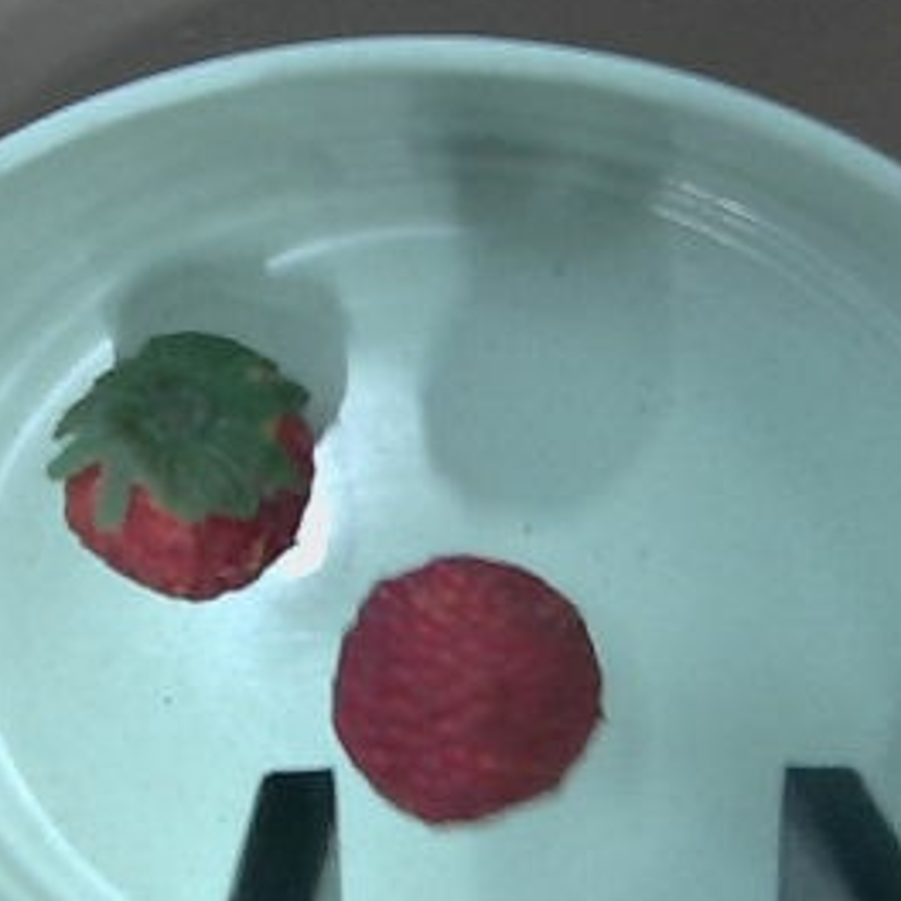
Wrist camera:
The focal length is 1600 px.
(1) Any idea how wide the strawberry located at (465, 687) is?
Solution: Somewhere near 3.3 cm.
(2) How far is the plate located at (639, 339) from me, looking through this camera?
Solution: Estimated at 19.7 cm.
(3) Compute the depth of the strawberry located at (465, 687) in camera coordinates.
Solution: Somewhere near 18.9 cm.
